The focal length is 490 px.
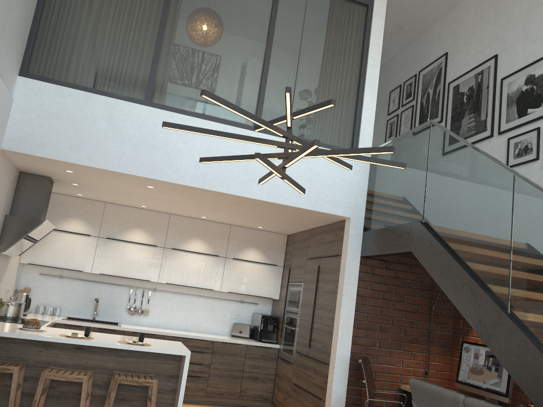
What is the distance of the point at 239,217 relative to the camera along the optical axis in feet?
20.8

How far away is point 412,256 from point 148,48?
11.6 feet

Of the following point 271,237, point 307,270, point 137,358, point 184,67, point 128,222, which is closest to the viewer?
point 137,358

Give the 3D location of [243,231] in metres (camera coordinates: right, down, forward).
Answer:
(-0.41, 0.40, 7.08)

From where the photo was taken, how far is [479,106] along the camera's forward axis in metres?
5.73

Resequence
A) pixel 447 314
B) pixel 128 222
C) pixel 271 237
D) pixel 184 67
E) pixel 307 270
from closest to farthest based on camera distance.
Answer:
1. pixel 184 67
2. pixel 447 314
3. pixel 307 270
4. pixel 128 222
5. pixel 271 237

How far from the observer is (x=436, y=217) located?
13.7ft

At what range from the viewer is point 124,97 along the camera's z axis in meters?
4.81

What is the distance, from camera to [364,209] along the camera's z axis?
5.37 m

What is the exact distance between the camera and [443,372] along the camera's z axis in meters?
5.36

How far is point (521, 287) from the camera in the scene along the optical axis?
3147 mm

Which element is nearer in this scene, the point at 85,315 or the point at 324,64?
the point at 324,64

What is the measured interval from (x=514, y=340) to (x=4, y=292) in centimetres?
530

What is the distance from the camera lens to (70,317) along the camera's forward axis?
6.42 m

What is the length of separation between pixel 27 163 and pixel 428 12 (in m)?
5.46

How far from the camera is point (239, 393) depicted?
646 centimetres

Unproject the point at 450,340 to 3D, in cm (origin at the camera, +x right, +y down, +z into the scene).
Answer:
(197, 152, 545)

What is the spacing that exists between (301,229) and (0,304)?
143 inches

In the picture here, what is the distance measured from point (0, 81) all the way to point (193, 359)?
175 inches

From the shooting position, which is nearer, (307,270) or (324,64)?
(324,64)

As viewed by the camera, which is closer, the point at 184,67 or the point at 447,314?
the point at 184,67

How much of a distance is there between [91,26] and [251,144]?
1.93m

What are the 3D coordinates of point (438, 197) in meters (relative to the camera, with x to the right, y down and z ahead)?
(1.42, -0.05, 4.20)
